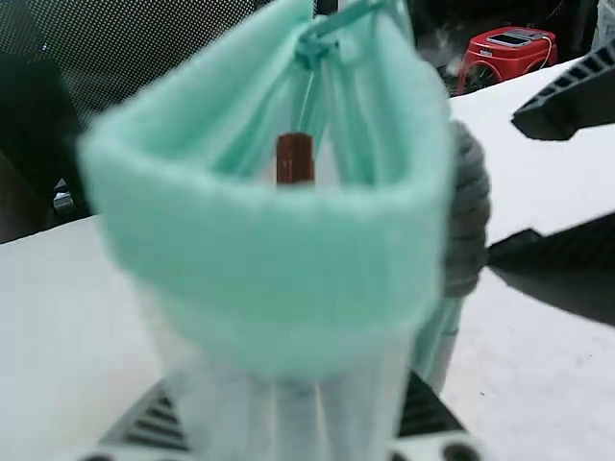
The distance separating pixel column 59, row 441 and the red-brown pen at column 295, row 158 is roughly 24.5 centimeters.
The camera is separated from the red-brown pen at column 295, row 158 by 11.0 centimeters.
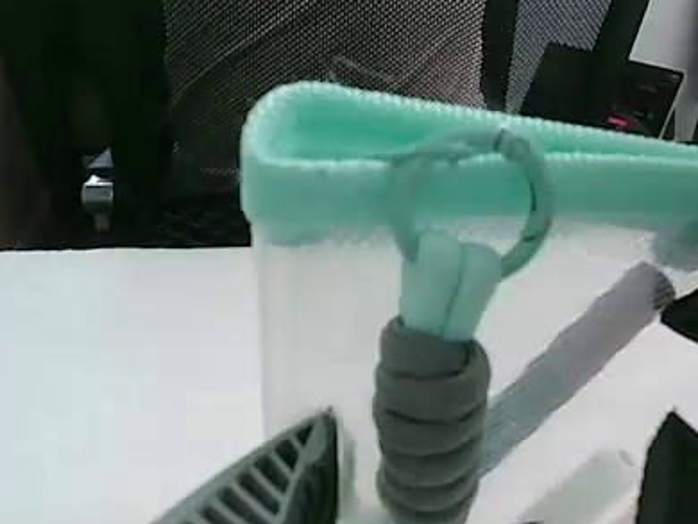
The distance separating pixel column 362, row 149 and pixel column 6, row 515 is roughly 26.1 centimeters.
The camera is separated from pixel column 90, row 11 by 63.9 centimeters.
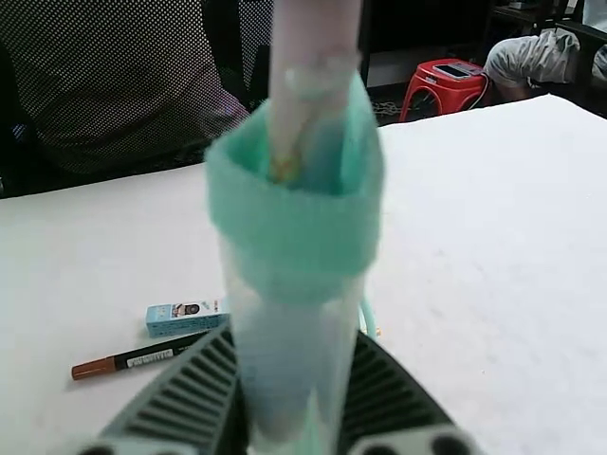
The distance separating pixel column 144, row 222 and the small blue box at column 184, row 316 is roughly 14.2 centimeters.
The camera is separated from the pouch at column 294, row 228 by 7.0 centimeters.
